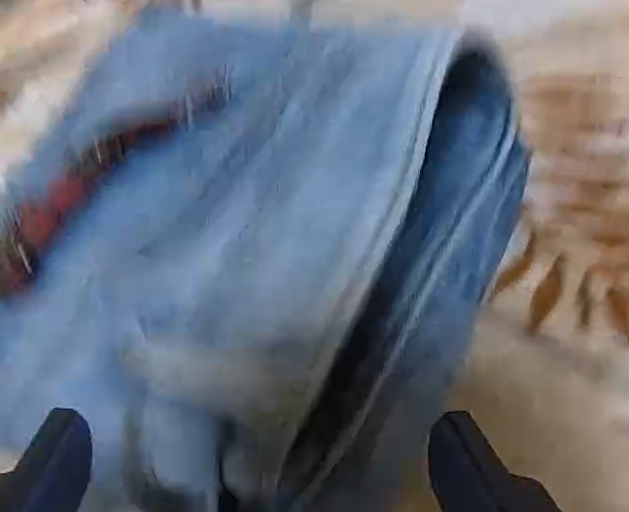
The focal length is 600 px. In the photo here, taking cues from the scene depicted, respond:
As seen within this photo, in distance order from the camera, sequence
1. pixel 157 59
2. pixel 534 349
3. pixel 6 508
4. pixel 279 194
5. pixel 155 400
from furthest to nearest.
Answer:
pixel 157 59
pixel 534 349
pixel 279 194
pixel 155 400
pixel 6 508

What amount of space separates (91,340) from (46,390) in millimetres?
23

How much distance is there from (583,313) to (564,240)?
0.04 metres

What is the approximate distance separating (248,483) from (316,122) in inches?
4.28

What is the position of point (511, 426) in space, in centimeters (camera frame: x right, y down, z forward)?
(6.7, 5.6, 18.7)

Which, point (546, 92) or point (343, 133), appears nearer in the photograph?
point (343, 133)

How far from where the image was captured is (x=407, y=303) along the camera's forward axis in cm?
18.3

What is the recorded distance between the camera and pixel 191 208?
0.623ft

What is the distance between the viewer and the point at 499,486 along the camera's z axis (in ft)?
0.30

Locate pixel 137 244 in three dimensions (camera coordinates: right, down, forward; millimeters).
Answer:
(-57, -4, 187)

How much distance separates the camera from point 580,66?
0.934ft

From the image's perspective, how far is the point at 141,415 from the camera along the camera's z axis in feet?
0.52

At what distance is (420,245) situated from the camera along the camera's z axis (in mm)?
190

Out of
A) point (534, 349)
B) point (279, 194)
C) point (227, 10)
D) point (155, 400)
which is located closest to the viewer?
point (155, 400)

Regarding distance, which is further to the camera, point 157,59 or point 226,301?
point 157,59

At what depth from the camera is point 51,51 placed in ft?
1.48

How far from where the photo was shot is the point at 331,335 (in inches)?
5.73

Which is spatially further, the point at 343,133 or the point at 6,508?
the point at 343,133

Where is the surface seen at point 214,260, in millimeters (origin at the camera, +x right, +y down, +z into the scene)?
(-29, 1, 173)

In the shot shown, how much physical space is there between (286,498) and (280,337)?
0.05m

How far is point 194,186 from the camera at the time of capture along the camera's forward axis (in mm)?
195

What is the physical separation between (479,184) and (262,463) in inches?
4.74

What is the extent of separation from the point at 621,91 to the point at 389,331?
19.3cm
